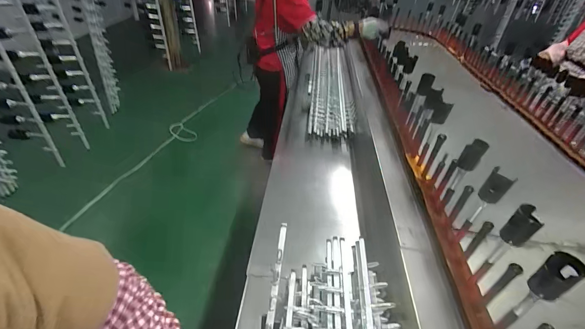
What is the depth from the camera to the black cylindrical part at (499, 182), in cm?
61.3
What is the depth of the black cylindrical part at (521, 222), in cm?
51.7
